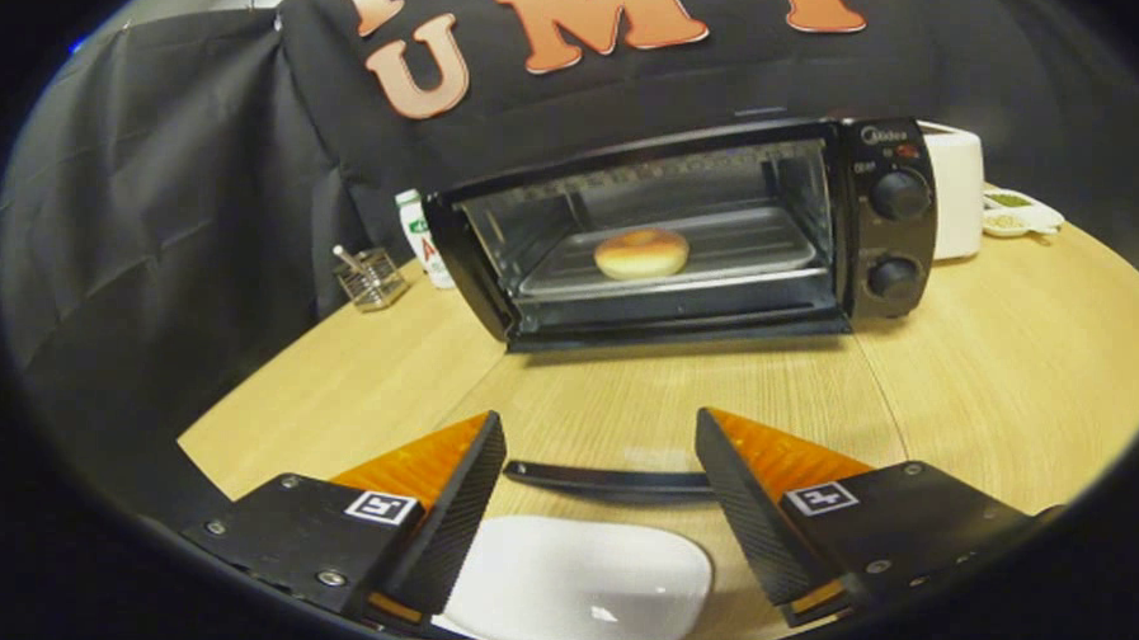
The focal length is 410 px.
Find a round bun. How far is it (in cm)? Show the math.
Position in the image: (641, 253)
Endpoints: (593, 257), (688, 250)
Size in pixels = sqrt((688 - 593)**2 + (257 - 250)**2) = 95 px
Real size ~ 8.1 cm
Depth = focal length * real size / size in pixels = 410 * 8.1 / 95 = 35.0 cm
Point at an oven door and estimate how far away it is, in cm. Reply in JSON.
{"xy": [616, 398], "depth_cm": 30.7}
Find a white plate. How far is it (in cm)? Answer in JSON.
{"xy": [578, 578], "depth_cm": 15.9}
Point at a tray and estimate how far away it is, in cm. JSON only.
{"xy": [749, 245], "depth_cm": 33.3}
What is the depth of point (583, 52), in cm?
70.6
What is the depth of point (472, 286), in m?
0.352
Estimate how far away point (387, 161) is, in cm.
98.3
